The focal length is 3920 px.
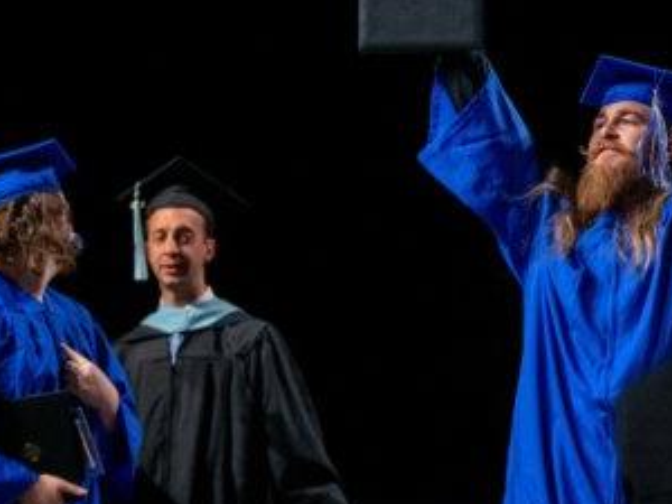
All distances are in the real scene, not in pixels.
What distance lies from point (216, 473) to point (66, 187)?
3902 mm

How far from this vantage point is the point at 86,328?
10.5m

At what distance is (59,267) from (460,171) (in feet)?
6.62

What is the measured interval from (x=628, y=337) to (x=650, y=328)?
0.30ft

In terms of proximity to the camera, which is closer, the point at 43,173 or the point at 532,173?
the point at 532,173

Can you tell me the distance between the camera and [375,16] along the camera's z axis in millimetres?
8431

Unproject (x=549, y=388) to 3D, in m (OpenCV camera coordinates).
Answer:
(0.45, 0.29, 8.30)

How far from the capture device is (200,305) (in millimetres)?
11502

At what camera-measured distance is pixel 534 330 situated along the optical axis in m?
8.40

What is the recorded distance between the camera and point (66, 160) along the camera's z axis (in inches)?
423

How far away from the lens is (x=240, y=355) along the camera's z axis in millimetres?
11317

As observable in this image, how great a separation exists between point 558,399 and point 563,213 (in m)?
0.54

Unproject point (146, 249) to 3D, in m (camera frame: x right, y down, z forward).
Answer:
(-0.57, -0.01, 11.80)

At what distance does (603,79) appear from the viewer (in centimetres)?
890

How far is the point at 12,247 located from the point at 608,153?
224 cm

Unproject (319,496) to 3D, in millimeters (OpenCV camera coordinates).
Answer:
(-47, 686, 11020)

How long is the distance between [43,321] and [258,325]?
1.38 meters

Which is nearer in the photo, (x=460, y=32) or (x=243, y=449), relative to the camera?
(x=460, y=32)

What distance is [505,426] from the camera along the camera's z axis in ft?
48.5

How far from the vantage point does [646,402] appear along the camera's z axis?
614cm

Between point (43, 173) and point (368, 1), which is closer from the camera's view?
point (368, 1)
